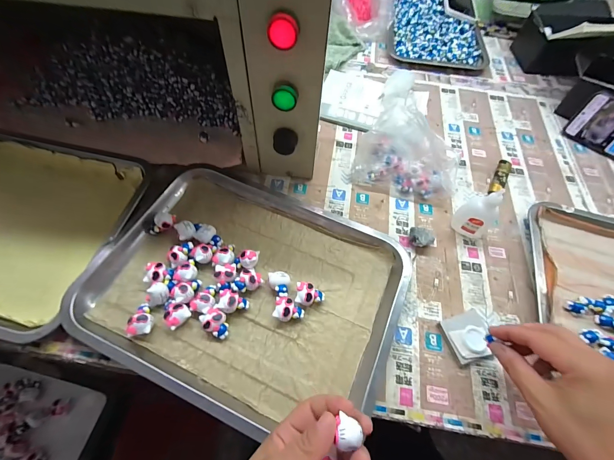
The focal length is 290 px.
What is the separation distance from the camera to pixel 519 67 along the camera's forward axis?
612 millimetres

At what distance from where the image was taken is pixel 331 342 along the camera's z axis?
32.7cm

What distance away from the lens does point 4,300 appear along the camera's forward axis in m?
0.355

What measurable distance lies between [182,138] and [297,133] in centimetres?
20.7

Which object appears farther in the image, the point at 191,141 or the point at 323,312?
the point at 191,141

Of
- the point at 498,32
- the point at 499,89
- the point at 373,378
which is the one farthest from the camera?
the point at 498,32

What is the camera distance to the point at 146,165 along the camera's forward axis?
42.1cm

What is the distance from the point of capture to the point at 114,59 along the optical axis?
0.477 m

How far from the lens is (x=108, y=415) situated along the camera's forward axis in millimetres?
435

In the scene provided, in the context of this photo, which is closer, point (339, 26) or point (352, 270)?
point (352, 270)

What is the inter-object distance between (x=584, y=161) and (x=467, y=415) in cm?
47.2

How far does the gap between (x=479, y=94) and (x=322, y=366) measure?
58.2 centimetres

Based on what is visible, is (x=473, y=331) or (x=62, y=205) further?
(x=62, y=205)

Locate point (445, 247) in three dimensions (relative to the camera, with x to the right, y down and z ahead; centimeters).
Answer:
(19.3, 2.5, 40.2)

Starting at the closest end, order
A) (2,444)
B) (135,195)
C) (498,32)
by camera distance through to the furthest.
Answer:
(135,195)
(2,444)
(498,32)

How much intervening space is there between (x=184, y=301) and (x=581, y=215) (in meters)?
0.560

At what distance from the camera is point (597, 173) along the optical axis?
475 mm

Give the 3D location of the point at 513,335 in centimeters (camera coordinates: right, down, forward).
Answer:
(19.5, 10.0, 27.3)

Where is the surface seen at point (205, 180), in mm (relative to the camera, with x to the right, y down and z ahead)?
(-148, -72, 418)

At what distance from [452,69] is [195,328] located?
682mm

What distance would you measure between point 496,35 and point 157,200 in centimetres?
80.8

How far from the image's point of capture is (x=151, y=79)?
48.2 cm

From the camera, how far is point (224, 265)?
1.140 feet
